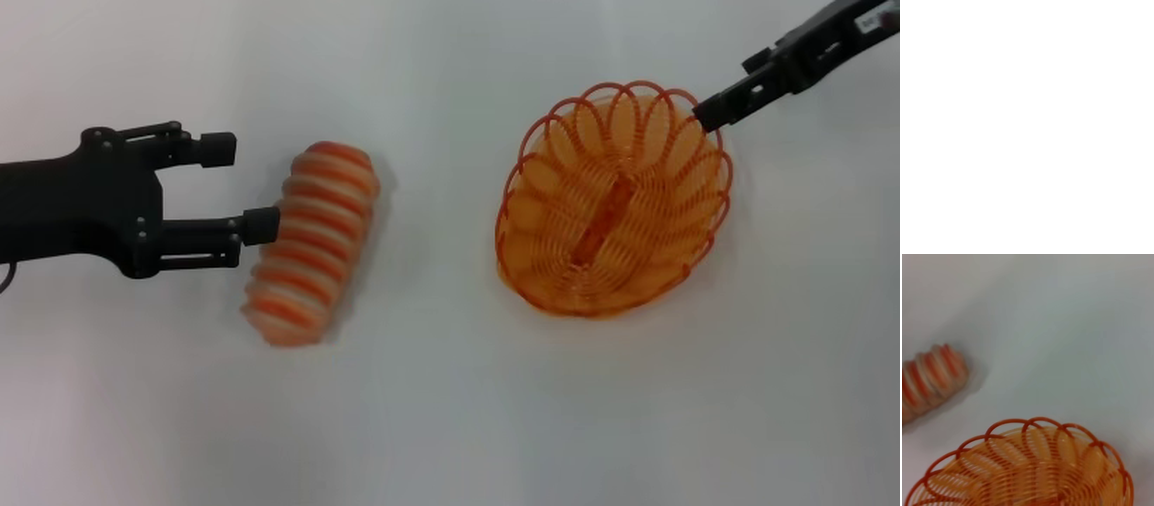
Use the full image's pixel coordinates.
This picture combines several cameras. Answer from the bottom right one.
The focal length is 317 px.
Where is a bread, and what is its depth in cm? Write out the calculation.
Position in the image: (916, 386)
Edges: (903, 363), (929, 411)
Span in the image = √((929 − 903)² + (411 − 363)²) = 55 px
Physical span ≈ 6.2 cm
Distance = focal length × physical span ÷ span in the image = 317 × 6.2 ÷ 55 = 35.7 cm
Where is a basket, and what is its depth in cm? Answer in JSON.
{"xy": [1032, 464], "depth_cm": 28.1}
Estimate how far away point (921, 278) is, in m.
0.486
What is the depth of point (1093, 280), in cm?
38.3
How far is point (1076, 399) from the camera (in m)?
0.312
